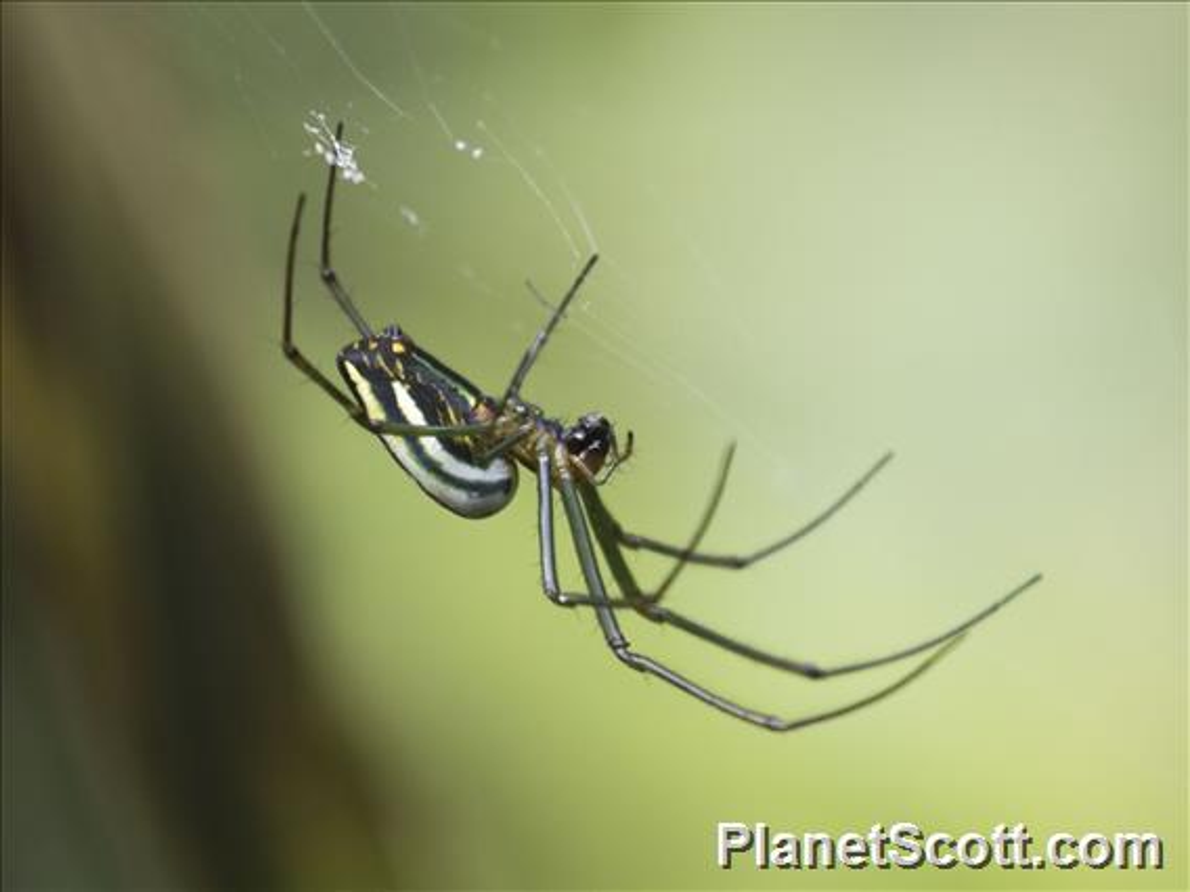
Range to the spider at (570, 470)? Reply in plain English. Relative to the camera, the spider at (570, 470) sits at a depth of 6.5 centimetres.
